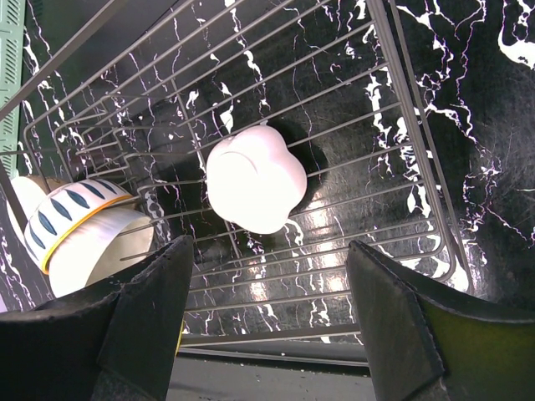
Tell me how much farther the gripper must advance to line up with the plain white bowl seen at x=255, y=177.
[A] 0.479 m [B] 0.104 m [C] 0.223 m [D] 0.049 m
B
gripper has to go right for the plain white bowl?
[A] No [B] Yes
A
